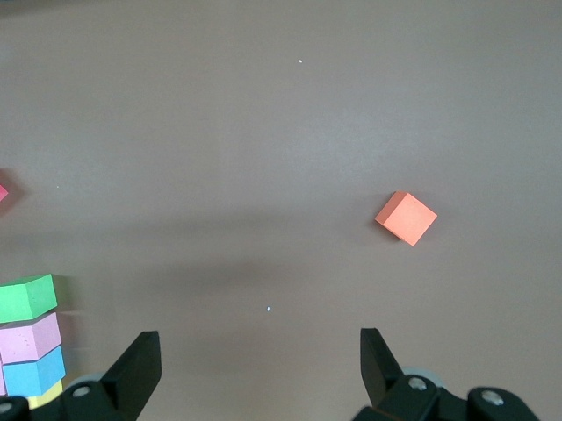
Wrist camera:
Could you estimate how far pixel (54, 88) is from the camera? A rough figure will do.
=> That's 58 centimeters.
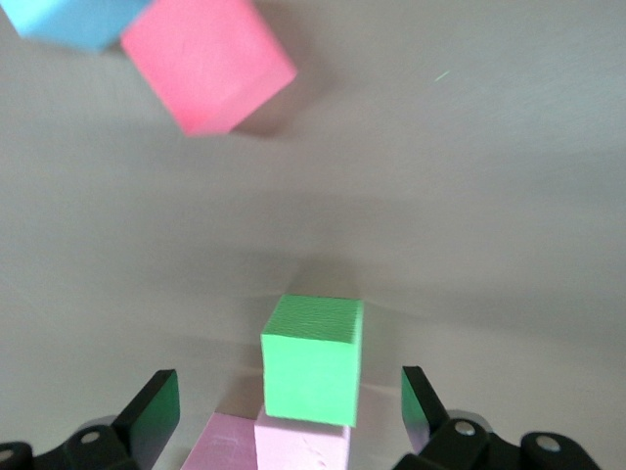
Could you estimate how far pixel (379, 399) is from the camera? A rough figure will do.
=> That's 30 centimeters.
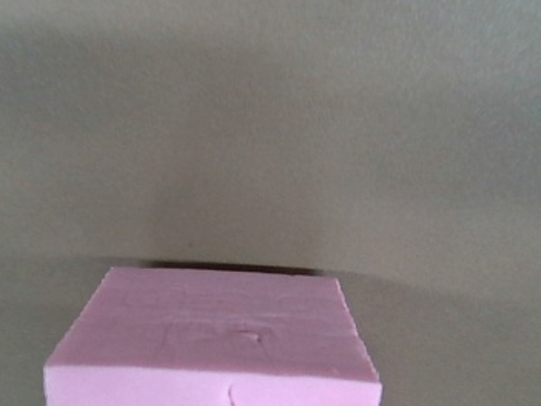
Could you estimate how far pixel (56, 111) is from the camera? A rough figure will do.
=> That's 17 centimeters.
